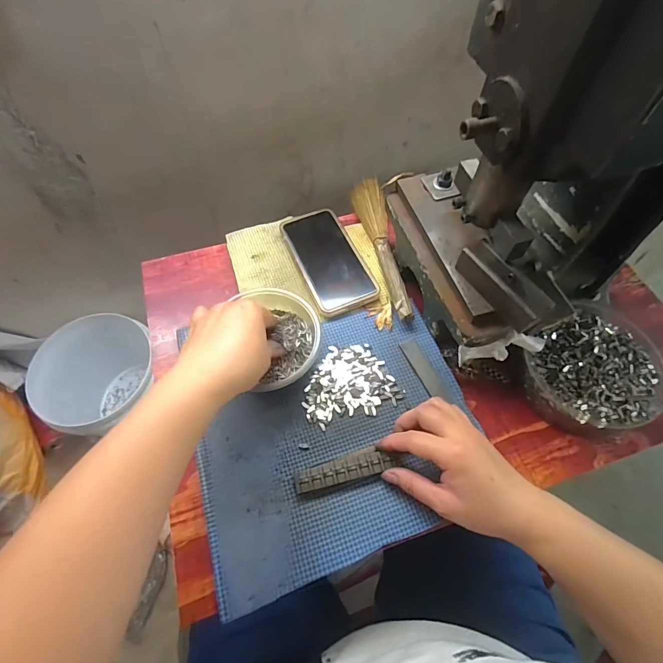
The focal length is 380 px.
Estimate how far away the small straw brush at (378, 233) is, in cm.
47.9
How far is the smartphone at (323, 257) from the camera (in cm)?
47.3
